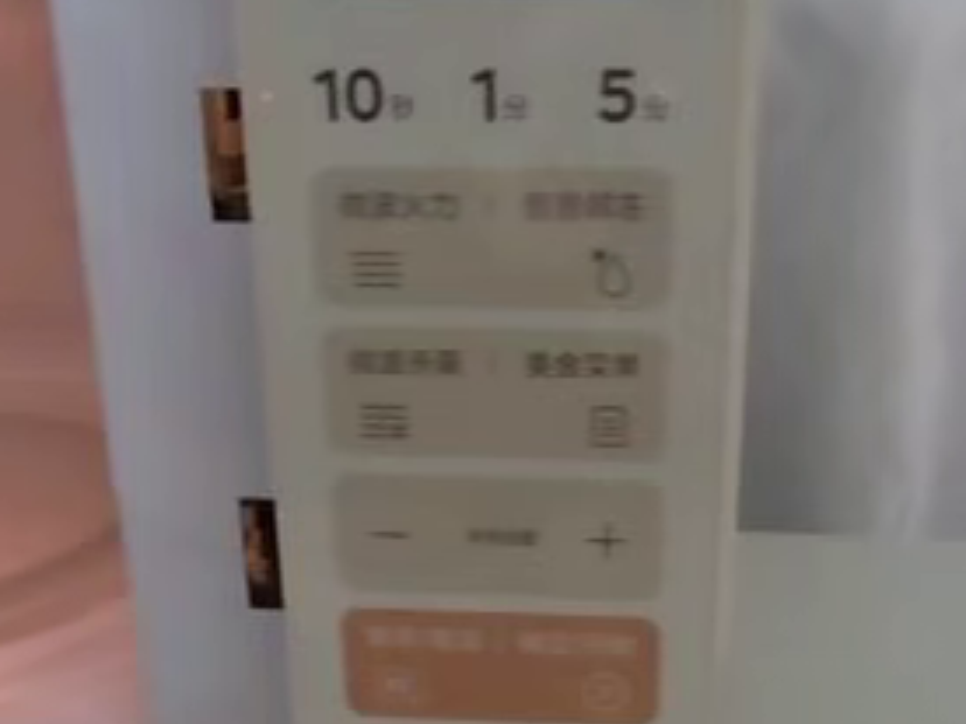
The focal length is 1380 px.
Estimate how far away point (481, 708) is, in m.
0.259
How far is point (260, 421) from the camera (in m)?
0.242
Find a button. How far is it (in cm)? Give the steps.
Location: (561, 540)
Edges: (337, 535), (658, 541)
Span in the image = √((658 − 337)² + (541 − 535)²) = 321 px
True span ≈ 5.7 cm
Depth = focal length × true span ÷ span in the image = 1380 × 5.7 ÷ 321 = 24.5 cm
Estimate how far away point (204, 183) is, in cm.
22.6
